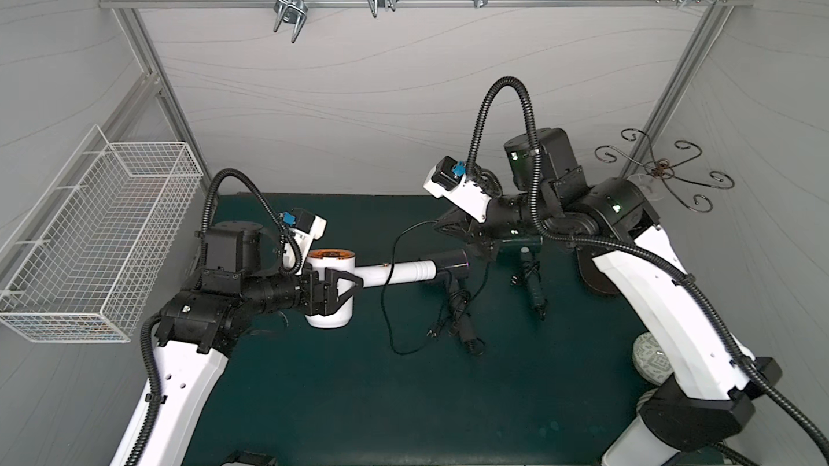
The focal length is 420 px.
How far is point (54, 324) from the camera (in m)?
0.569
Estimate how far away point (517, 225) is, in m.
0.541
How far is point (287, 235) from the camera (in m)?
0.591
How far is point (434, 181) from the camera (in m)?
0.540
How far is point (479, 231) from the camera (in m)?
0.559
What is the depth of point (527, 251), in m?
1.066
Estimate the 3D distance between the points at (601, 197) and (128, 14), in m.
0.946
